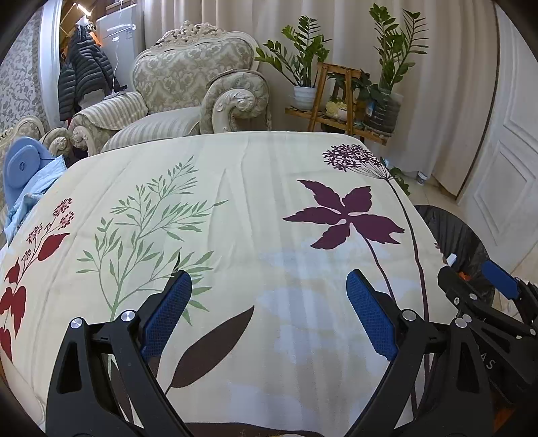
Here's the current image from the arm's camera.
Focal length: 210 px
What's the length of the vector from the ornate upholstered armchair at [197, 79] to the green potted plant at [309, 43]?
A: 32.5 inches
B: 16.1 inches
A
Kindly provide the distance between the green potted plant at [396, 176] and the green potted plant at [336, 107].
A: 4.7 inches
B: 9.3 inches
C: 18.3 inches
C
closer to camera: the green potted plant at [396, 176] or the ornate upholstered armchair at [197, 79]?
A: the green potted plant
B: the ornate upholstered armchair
A
